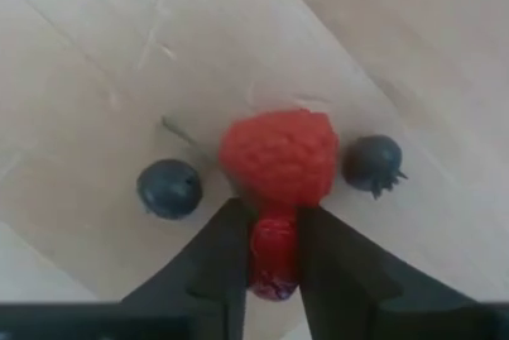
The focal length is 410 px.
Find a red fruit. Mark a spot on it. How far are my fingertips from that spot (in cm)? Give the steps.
Where the fingertips would meet: pixel (279, 223), depth: about 10.9 cm
Red fruit: pixel (279, 144), depth: about 9.2 cm
Forward = object depth - fingertip depth = 9.2 - 10.9 = -1.7 cm
Right of the fingertips: about -0.2 cm
Down from the fingertips: about -2.1 cm
Straight-line distance = sqrt(forward^2 + right^2 + down^2) = sqrt((-1.7)^2 + (-0.2)^2 + (-2.1)^2) = 2.7 cm
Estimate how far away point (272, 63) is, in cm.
10.2
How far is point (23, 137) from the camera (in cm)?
10.0
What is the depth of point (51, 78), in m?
0.098
